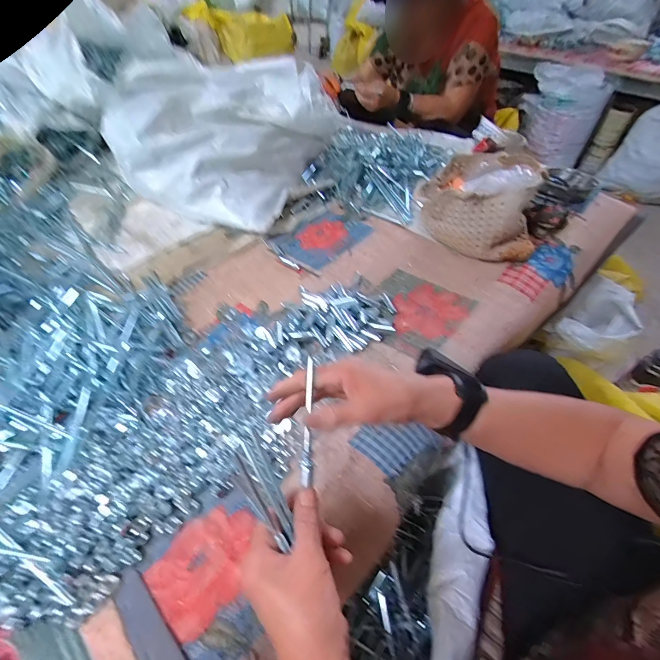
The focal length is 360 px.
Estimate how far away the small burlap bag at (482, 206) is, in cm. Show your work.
Endpoints: (419, 192), (536, 192)
Actual size ≈ 21.4 cm
Size in the image = 536 − 419 = 117 px
Distance from the camera = focal length × actual size / size in the image = 360 × 21.4 / 117 = 65.8 cm
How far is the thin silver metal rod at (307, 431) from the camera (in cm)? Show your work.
Endpoints: (308, 357), (306, 488)
Actual size ≈ 12.1 cm
Size in the image = √((308 − 306)² + (488 − 357)²) = 131 px
Distance from the camera = focal length × actual size / size in the image = 360 × 12.1 / 131 = 33.3 cm
